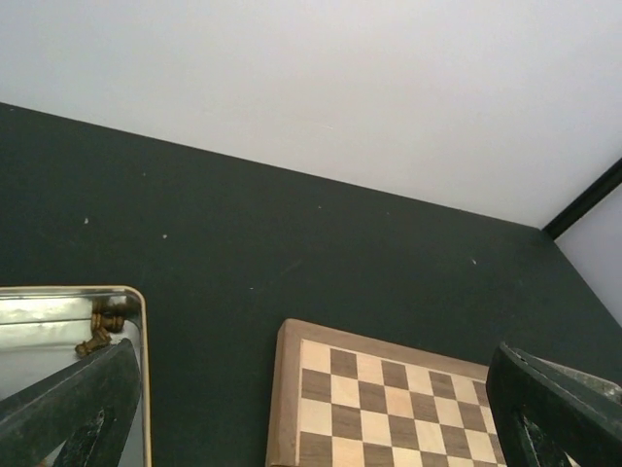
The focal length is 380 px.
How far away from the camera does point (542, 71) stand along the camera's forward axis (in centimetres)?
61.7

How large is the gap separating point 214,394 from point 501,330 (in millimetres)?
437

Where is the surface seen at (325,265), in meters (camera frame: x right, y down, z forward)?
(0.017, 0.039, 0.524)

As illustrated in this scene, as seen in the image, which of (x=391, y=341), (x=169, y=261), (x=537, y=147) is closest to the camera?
(x=169, y=261)

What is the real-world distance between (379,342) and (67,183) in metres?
0.42

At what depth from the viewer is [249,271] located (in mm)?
465

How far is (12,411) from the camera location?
6.0cm

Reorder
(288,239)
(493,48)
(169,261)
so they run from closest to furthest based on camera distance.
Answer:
(169,261)
(288,239)
(493,48)

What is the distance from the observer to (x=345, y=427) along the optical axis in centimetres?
35.0

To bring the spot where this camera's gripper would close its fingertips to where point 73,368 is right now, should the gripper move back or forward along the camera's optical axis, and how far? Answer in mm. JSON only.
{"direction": "back", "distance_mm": 19}

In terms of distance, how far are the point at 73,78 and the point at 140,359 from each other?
1.341 feet

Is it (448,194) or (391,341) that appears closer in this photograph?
(391,341)

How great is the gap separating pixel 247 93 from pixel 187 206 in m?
0.20

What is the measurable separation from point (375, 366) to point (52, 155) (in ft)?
1.54

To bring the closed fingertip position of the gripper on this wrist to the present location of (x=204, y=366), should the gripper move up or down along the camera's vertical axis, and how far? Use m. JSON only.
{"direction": "down", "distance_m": 0.091}

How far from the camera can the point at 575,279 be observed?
77.8 centimetres

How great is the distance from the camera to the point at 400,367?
422mm

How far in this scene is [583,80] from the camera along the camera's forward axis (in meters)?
0.64

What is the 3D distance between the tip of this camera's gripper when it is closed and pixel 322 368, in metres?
0.30

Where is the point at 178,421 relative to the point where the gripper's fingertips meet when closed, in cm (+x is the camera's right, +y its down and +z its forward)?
(-11.5, 12.5, 22.7)

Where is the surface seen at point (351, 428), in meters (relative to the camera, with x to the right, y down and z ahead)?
(0.036, 0.178, 0.351)

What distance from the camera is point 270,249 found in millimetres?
505

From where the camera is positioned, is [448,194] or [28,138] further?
[448,194]

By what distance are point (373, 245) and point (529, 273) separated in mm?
346

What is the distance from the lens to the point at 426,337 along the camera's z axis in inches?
19.76

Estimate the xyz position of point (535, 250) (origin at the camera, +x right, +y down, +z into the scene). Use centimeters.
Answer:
(47.3, 3.0, 80.1)
